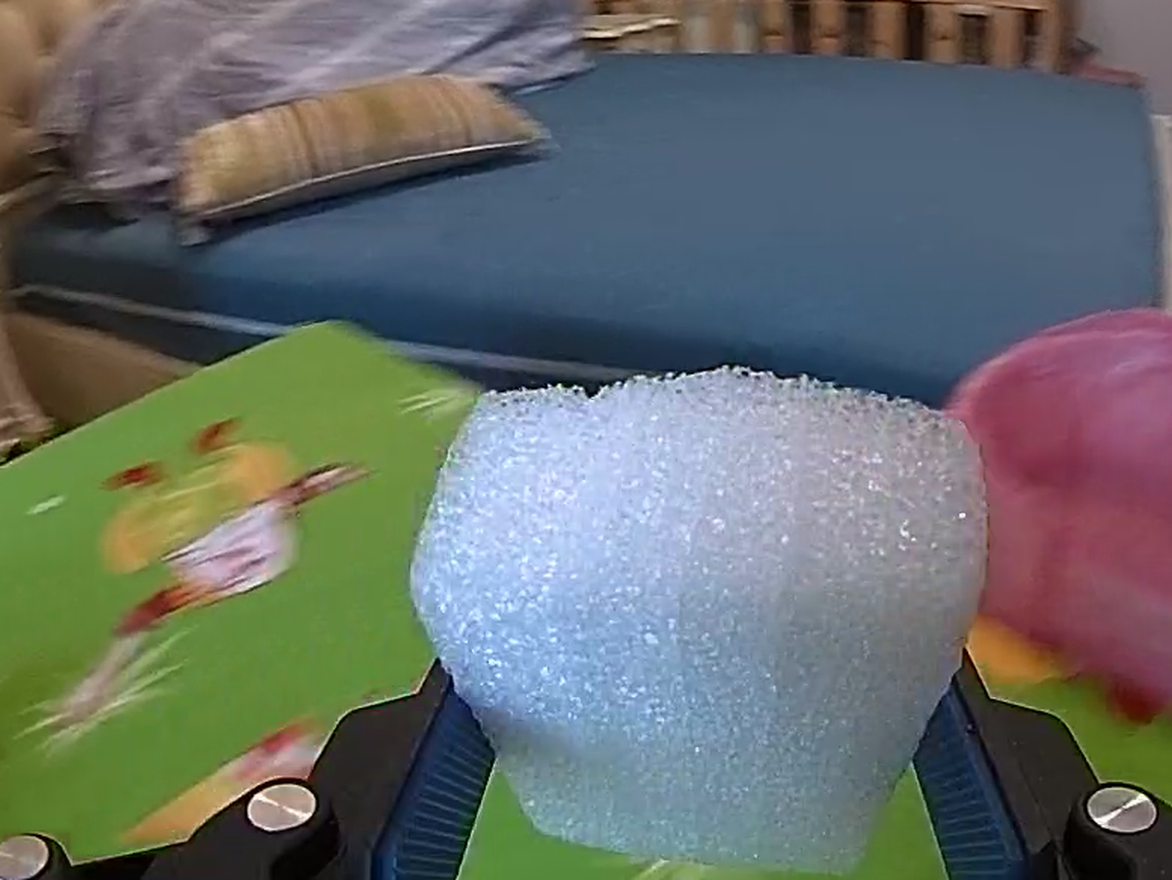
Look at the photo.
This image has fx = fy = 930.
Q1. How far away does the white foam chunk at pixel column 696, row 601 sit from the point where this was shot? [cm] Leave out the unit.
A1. 8.3

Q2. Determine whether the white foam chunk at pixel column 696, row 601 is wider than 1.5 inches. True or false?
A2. True.

